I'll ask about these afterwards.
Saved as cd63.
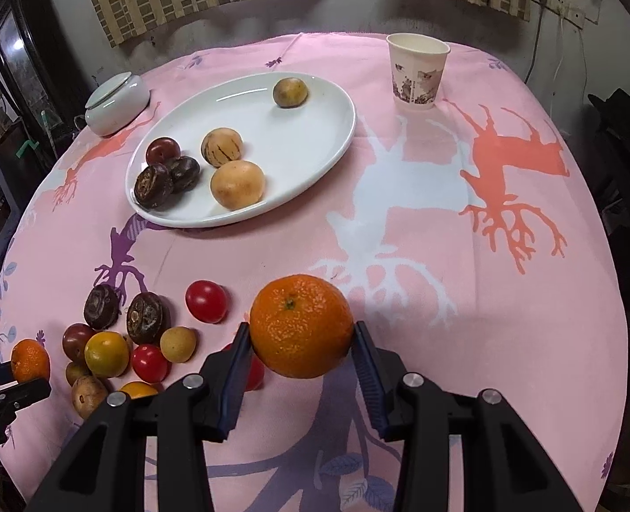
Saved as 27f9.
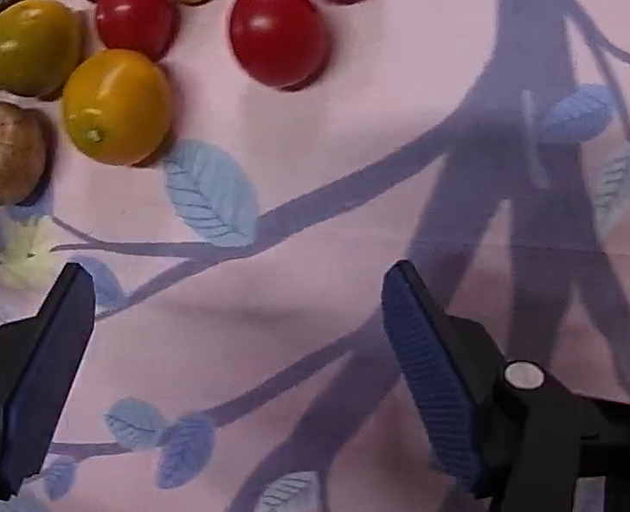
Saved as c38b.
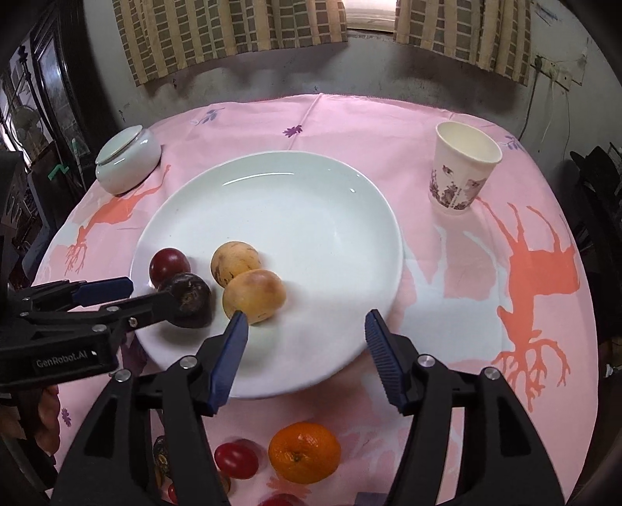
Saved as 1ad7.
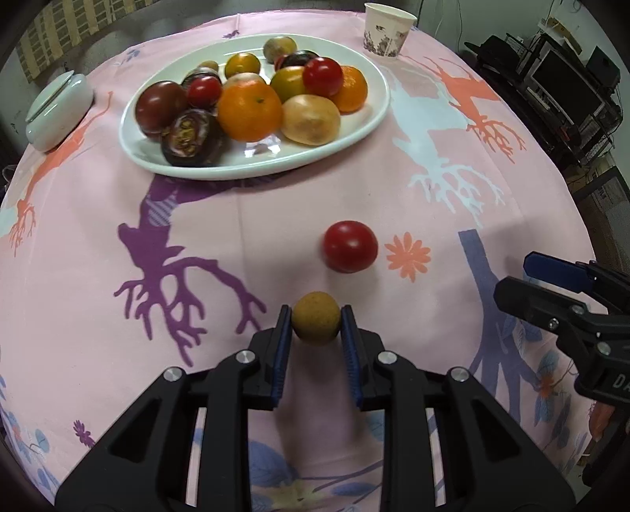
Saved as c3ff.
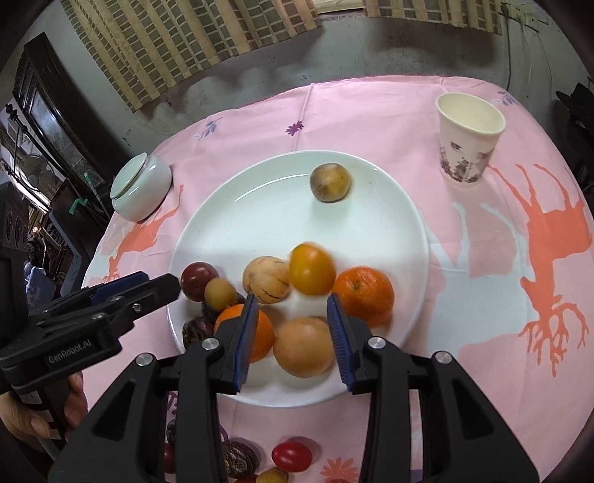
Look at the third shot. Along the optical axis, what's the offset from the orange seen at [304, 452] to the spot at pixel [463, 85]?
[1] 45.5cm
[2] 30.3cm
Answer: 1
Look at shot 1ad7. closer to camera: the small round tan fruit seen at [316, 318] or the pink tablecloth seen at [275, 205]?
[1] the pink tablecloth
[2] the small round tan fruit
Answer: 2
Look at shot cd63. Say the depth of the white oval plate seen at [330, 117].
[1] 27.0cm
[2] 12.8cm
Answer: 1
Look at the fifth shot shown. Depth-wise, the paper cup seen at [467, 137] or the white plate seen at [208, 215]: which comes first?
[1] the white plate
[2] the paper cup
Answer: 2
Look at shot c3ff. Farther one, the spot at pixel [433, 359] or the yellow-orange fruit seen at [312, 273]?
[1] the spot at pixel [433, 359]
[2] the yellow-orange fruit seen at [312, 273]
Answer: 2
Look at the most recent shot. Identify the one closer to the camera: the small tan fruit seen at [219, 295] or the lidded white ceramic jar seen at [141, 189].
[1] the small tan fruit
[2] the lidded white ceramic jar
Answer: 1
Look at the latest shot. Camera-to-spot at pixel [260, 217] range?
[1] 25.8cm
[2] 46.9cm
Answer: 1
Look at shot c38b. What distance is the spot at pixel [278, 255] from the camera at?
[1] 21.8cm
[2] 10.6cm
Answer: 1
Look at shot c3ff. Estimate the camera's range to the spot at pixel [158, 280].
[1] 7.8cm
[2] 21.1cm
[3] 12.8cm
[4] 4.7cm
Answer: 3
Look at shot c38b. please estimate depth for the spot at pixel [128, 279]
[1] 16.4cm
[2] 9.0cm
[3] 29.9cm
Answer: 1
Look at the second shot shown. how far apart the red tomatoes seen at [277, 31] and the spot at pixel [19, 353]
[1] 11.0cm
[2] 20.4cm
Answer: 1
